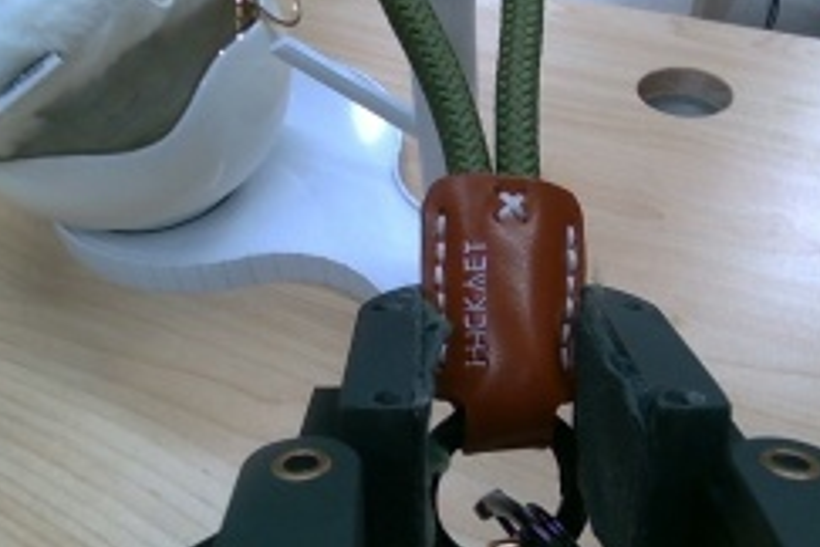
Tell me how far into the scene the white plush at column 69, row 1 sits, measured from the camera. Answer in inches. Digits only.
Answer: 8.2
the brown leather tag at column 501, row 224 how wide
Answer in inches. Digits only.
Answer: 0.7
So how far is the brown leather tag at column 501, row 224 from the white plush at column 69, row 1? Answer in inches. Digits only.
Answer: 7.1
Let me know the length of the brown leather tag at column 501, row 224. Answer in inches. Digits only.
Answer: 1.4
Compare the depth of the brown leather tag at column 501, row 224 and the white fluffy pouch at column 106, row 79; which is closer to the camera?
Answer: brown leather tag
